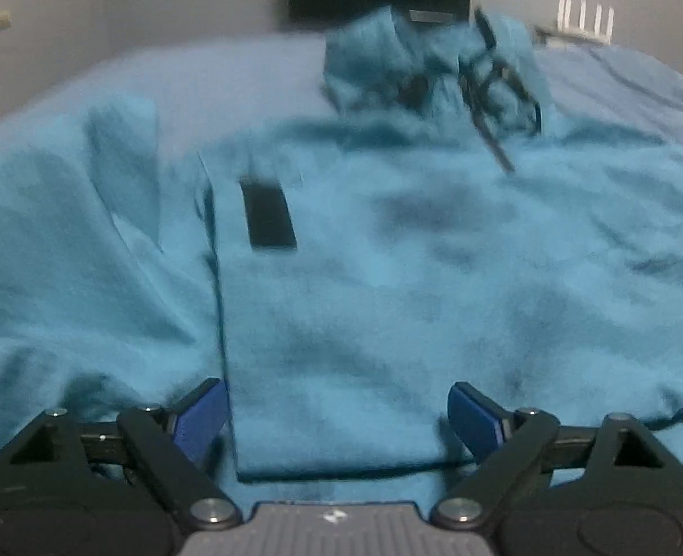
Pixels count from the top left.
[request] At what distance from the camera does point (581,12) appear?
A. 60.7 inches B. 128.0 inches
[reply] A. 60.7 inches
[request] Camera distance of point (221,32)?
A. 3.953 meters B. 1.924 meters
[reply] B. 1.924 meters
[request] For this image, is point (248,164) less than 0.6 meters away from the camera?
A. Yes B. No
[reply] A. Yes
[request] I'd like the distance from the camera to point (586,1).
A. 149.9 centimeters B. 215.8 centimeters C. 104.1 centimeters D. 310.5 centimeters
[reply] A. 149.9 centimeters
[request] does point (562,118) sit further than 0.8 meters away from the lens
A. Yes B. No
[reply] B. No
